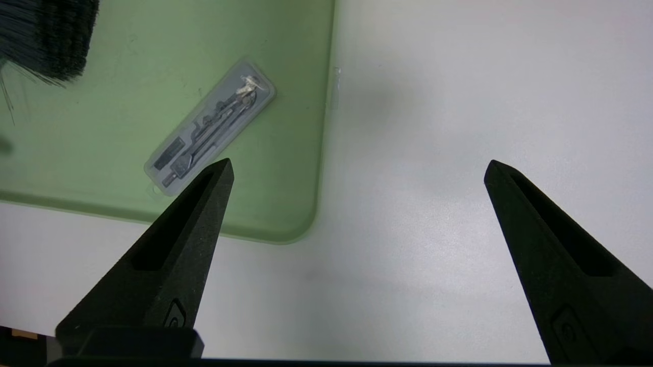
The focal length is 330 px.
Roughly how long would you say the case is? ~5in
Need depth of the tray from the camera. ~10in
